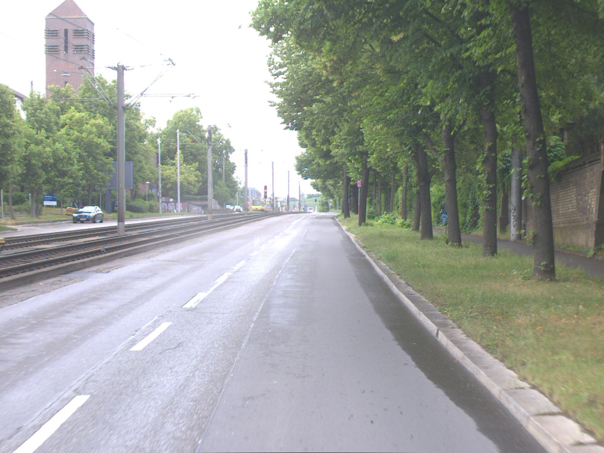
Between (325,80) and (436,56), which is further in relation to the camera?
(325,80)

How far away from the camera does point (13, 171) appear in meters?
78.2

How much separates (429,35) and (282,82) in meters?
15.4

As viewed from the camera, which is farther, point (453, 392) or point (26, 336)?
point (26, 336)

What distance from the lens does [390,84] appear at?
3860 cm

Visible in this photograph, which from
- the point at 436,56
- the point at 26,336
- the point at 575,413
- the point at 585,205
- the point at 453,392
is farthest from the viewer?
the point at 585,205

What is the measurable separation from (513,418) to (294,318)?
8306 mm

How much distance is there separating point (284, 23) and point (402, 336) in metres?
17.3

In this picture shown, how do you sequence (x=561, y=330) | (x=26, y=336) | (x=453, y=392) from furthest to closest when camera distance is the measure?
(x=26, y=336) → (x=561, y=330) → (x=453, y=392)

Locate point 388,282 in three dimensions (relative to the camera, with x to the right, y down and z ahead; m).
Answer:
(1.66, 1.08, 24.88)

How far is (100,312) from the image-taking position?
17.3 m

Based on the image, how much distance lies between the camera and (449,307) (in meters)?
17.5

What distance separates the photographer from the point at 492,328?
1378 cm

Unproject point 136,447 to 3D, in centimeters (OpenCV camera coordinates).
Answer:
(-103, 137, 808)

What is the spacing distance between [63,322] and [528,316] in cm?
565

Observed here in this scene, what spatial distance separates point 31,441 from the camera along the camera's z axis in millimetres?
8284

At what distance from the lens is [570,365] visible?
10.4m

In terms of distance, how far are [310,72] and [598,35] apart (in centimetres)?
2161

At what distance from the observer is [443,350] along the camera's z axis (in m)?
13.3

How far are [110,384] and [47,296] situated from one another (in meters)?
9.77

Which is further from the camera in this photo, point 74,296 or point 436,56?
point 436,56

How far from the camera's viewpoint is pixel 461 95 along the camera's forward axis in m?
31.5

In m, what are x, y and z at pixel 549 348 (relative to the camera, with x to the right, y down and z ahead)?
(2.25, 1.10, 11.74)
